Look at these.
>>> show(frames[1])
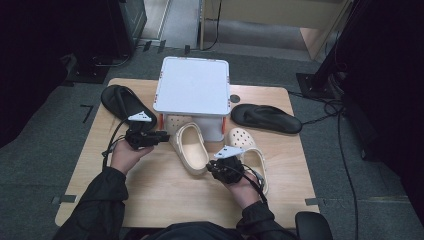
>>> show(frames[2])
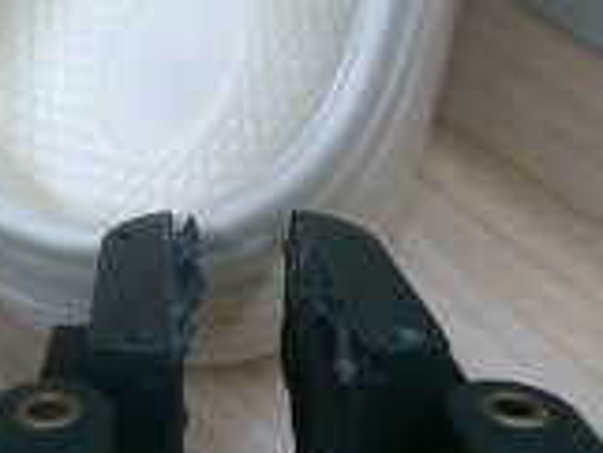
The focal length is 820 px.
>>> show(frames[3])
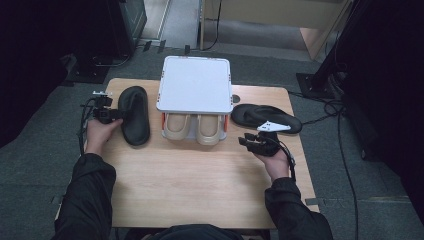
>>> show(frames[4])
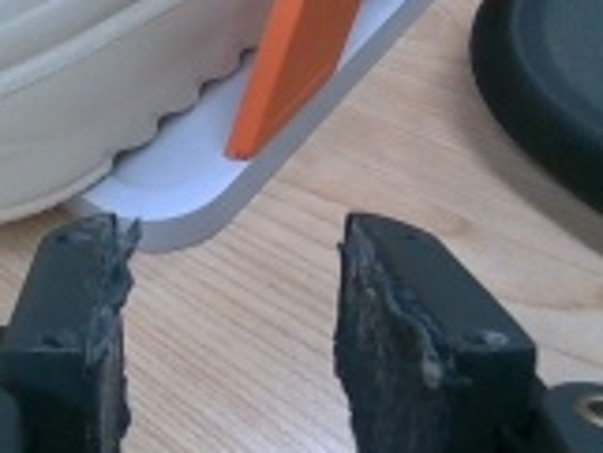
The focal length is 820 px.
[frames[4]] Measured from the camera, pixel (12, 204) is 180 millimetres away.
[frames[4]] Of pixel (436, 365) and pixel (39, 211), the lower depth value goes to pixel (436, 365).
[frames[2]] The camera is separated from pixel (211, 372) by 152 millimetres.
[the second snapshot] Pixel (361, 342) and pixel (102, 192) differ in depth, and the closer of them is pixel (361, 342).
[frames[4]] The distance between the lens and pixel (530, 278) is 193 millimetres.
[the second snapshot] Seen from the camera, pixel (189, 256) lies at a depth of 96 millimetres.
